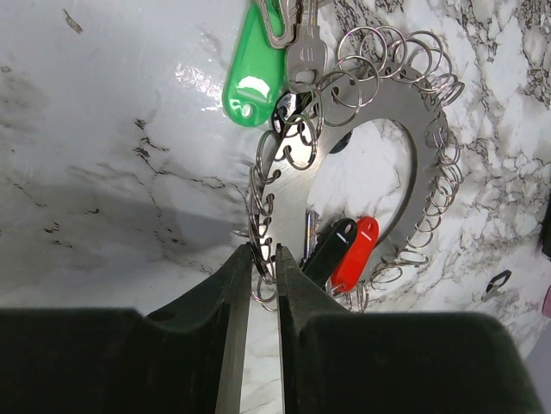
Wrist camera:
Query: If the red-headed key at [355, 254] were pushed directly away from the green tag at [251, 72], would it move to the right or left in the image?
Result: Right
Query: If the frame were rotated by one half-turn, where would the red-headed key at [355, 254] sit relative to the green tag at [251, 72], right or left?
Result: Left
